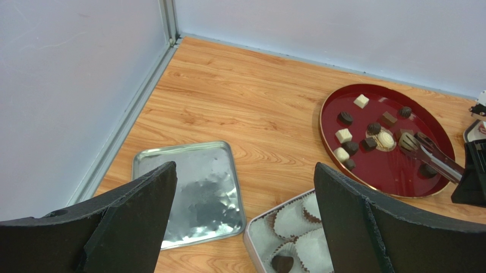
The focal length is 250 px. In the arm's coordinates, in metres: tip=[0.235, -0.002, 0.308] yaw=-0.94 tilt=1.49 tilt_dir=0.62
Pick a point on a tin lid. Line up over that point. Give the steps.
Tin lid: pixel (188, 193)
Where the gripper would land: (226, 257)
Error right in the image ~ -0.073 m
Error up in the image ~ 0.103 m
Image right, in the arm's axes = (cos(yaw), sin(yaw)) = (cos(-0.94), sin(-0.94)) = (0.590, -0.808)
Image up, in the arm's axes = (-sin(yaw), cos(yaw)) = (0.808, 0.590)
Move = error right * image right + error up * image up = -0.073 * (0.590, -0.808) + 0.103 * (0.808, 0.590) = (0.040, 0.120) m
New position = tip + move = (0.235, -0.002) + (0.040, 0.120) = (0.275, 0.118) m
Length of the move = sqrt(0.040**2 + 0.120**2) = 0.126 m
Lined up before the move (within 0.02 m)? 0.126 >= 0.02, so no
